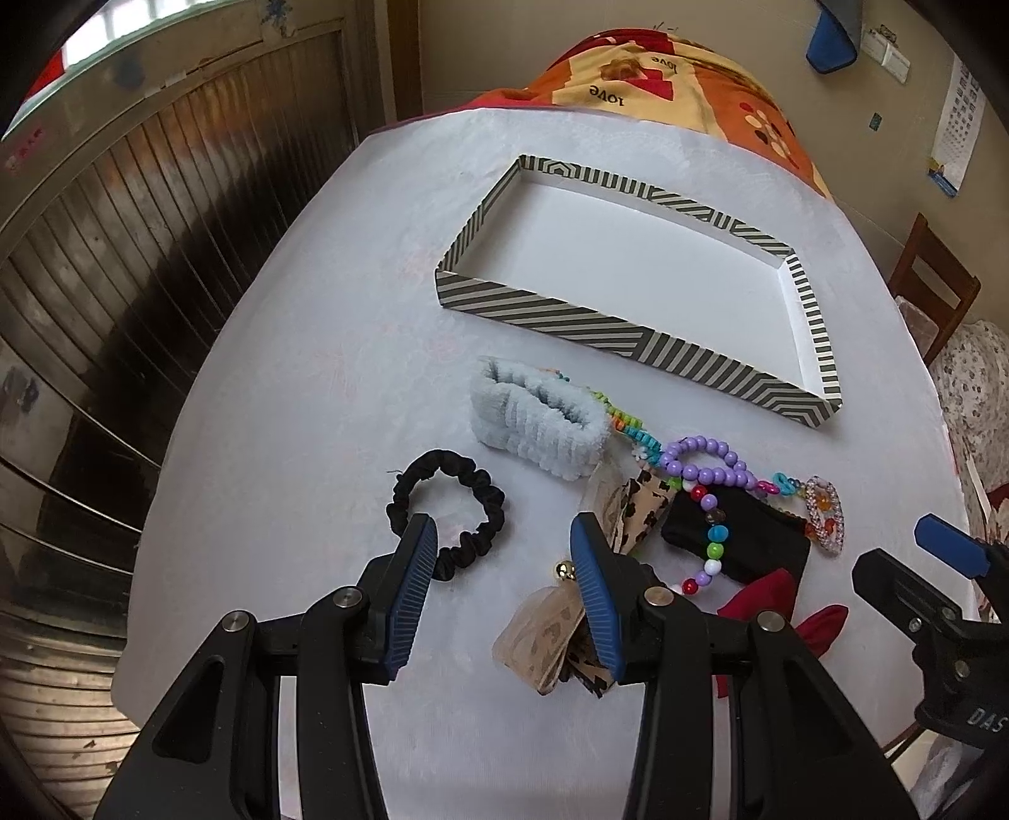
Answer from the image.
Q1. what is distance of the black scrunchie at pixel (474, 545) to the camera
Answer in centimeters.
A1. Close to 19.4 cm.

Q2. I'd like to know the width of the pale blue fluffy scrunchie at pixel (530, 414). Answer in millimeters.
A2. Probably around 48 mm.

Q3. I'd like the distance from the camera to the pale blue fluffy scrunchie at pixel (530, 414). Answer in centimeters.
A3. Its depth is about 19.4 cm.

